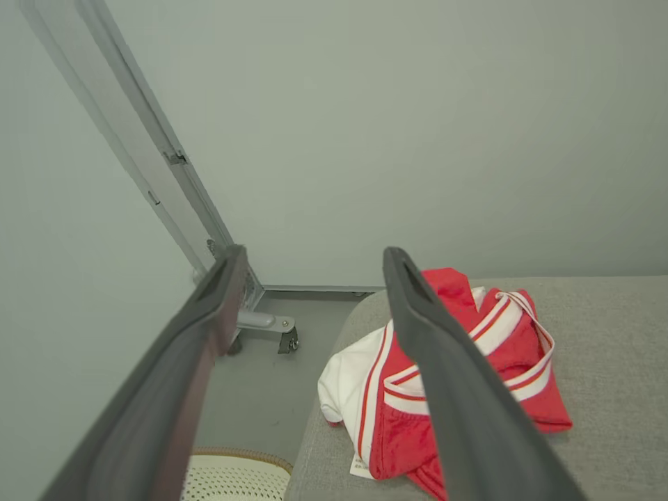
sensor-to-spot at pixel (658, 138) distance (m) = 0.486
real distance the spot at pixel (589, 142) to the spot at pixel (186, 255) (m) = 0.797
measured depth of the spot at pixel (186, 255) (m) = 0.785
